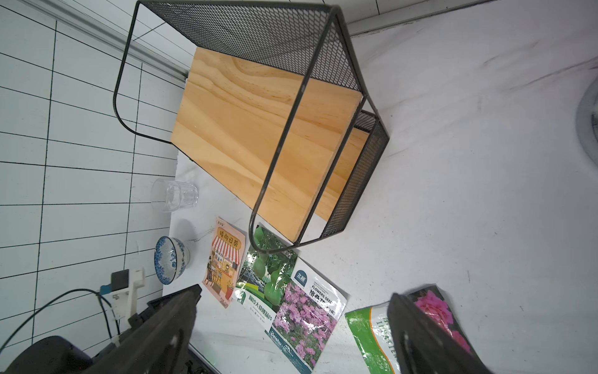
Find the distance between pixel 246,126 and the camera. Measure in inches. Somewhere near 10.2 in.
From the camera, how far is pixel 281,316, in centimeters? Approximately 41.8 cm.
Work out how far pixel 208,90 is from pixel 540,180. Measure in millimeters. They're about 430 mm apart.
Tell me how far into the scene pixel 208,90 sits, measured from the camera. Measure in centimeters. The camera is 30.4 cm from pixel 208,90.
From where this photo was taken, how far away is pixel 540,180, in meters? It's roughly 0.249 m from the lens.
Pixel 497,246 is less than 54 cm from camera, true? yes
